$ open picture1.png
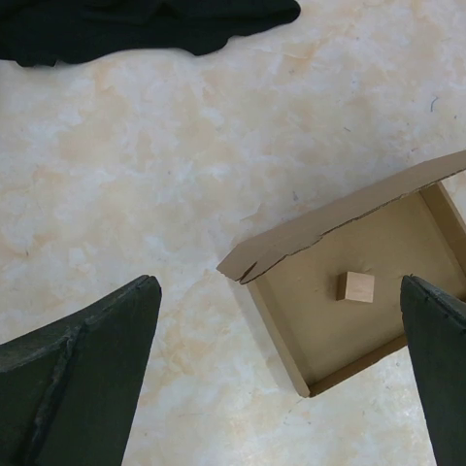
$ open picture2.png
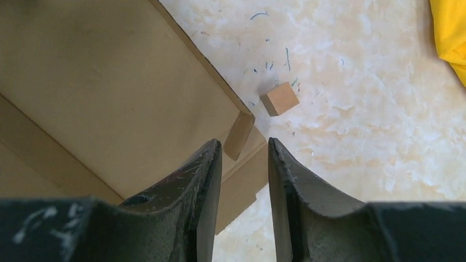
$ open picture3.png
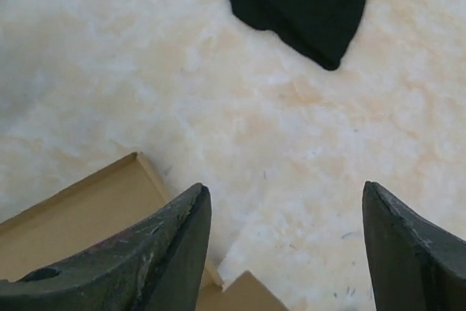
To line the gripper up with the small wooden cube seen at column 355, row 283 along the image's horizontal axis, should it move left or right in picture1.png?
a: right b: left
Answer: a: right
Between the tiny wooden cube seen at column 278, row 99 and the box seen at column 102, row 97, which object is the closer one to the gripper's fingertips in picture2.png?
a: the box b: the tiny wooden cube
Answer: b: the tiny wooden cube
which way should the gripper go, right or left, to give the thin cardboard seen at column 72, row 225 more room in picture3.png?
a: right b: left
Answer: a: right
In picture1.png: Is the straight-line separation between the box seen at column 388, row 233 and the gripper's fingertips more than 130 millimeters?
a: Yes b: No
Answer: a: Yes
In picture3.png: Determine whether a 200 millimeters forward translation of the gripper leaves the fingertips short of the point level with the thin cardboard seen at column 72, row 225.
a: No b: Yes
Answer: a: No
